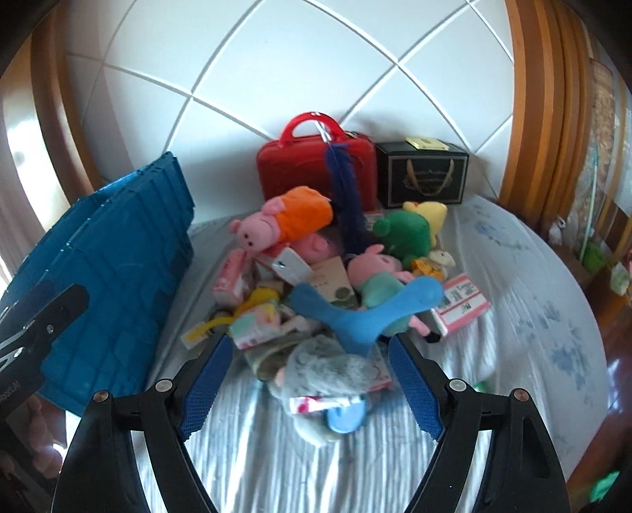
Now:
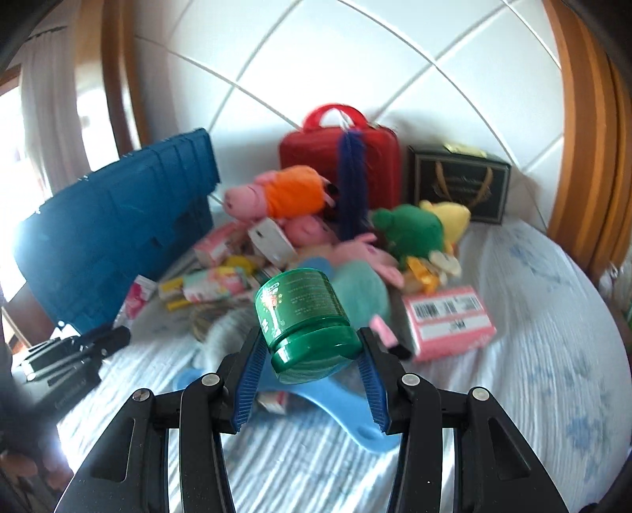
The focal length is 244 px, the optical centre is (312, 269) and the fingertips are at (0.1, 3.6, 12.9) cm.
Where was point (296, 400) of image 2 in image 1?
[373, 397]
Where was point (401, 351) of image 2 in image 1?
[433, 336]
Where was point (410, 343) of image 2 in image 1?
[438, 328]
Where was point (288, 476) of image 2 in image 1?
[396, 451]
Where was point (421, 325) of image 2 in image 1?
[443, 314]
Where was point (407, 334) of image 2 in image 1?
[432, 322]
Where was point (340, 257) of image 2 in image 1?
[361, 270]
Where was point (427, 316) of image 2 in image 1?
[445, 306]
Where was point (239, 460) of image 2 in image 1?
[355, 460]
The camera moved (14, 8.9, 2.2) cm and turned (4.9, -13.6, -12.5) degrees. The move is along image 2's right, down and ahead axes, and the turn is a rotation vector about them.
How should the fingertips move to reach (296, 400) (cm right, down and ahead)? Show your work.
In image 1: (373, 397)
Lens distortion: too large to triangulate
Estimated depth ≈ 26.8 cm
Right of the camera ≈ -2.0 cm
Down from the camera ≈ 16.1 cm
Offset = (right, down, depth) - fingertips = (-2.0, 16.1, 26.8) - (0.1, 3.6, 12.9) = (-2.1, 12.5, 13.9) cm
Between the fingers? no
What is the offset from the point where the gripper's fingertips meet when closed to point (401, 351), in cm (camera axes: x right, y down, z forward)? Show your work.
In image 1: (433, 336)
Lens distortion: too large to triangulate
Estimated depth ≈ 27.1 cm
Right of the camera ≈ 10.8 cm
Down from the camera ≈ 9.9 cm
Offset = (right, down, depth) - fingertips = (10.8, 9.9, 27.1) - (0.1, 3.6, 12.9) = (10.7, 6.3, 14.2) cm
Between the fingers? no
